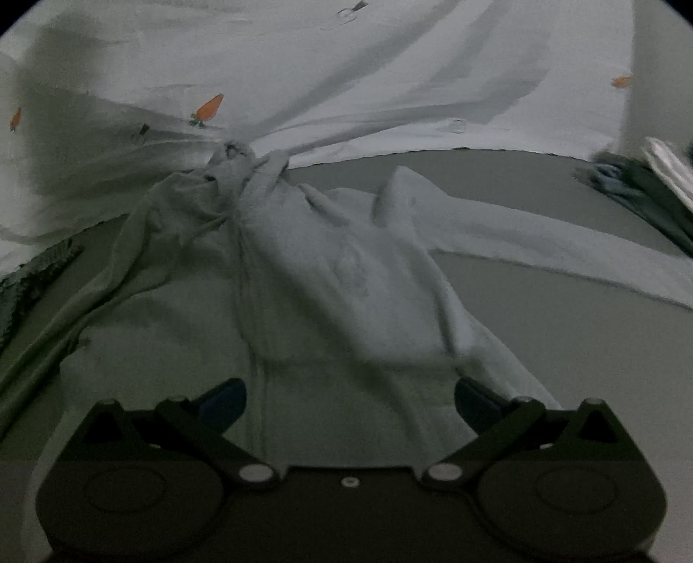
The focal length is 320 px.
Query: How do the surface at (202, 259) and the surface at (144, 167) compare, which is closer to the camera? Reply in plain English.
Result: For the surface at (202, 259) versus the surface at (144, 167), closer to the camera is the surface at (202, 259).
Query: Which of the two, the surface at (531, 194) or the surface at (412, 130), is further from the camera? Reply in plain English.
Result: Of the surface at (531, 194) and the surface at (412, 130), the more remote from the camera is the surface at (412, 130).
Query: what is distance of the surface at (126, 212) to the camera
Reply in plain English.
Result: In this image, the depth of the surface at (126, 212) is roughly 18.3 inches.
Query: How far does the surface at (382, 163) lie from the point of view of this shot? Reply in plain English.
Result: The image puts the surface at (382, 163) at a depth of 18.3 inches.
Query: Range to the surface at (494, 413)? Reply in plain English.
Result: Looking through the camera, the surface at (494, 413) is about 3.7 inches away.
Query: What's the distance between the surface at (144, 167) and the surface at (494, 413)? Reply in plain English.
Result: The segment joining the surface at (144, 167) and the surface at (494, 413) has a length of 23.1 inches.
